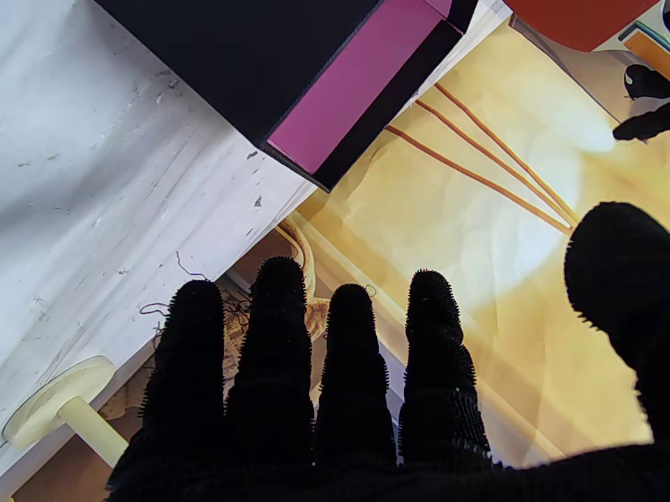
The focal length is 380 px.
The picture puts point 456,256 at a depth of 605 mm.
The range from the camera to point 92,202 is 193 mm.
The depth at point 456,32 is 222 mm.
